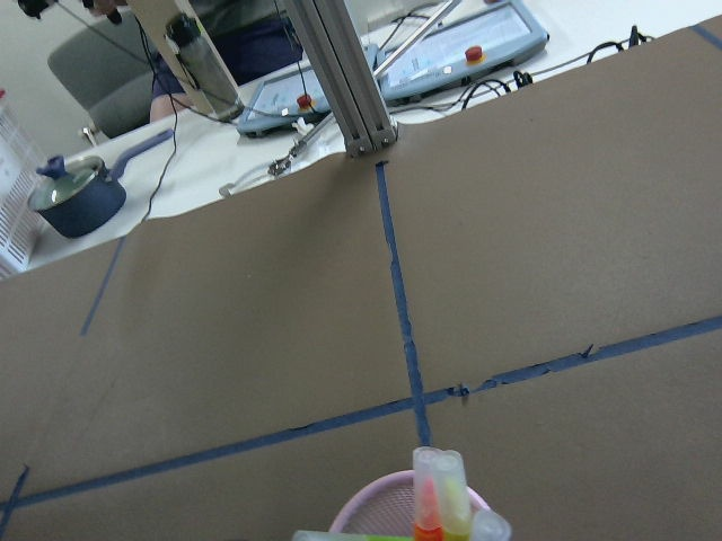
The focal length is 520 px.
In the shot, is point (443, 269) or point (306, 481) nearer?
point (306, 481)

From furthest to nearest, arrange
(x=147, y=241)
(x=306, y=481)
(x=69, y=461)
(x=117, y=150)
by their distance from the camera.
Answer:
(x=117, y=150), (x=147, y=241), (x=69, y=461), (x=306, y=481)

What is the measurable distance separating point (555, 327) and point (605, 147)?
209 mm

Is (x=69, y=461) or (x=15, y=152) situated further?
(x=15, y=152)

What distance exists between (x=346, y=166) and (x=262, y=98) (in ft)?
1.439

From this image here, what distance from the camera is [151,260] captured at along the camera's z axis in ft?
2.124

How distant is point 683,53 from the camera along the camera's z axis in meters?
0.545

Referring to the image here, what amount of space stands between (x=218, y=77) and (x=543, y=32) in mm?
565

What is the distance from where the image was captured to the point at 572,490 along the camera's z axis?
0.319 m

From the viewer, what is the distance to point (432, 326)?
434mm

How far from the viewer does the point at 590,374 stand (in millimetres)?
362

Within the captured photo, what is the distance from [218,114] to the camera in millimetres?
1017

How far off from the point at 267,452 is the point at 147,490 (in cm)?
11.1

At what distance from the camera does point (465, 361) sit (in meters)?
0.403

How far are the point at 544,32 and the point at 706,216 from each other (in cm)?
48.7

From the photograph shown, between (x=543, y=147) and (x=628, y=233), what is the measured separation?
14.4 centimetres

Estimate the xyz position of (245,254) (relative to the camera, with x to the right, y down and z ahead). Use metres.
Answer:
(-0.132, -0.017, 0.588)

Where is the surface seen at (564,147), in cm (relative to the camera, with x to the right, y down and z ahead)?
(20.1, -12.1, 51.8)

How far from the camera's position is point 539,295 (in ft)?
1.369

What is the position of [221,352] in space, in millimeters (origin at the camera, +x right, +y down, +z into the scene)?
(-136, 80, 502)

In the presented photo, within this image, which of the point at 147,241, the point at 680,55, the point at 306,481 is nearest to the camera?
the point at 306,481

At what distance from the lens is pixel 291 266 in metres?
0.546

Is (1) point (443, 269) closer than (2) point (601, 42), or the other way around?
(1) point (443, 269)
